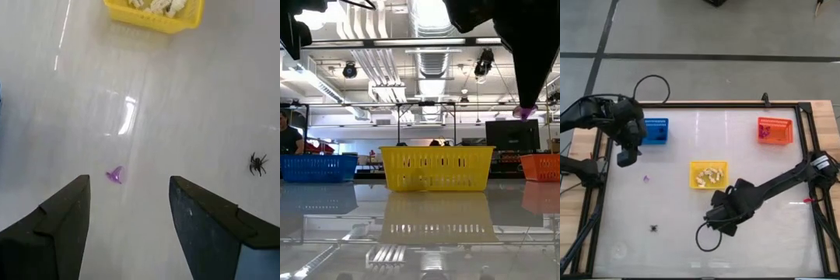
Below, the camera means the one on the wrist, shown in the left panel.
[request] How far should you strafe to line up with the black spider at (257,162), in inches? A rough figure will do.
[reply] right 8
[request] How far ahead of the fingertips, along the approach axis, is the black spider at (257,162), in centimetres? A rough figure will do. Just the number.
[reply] 23
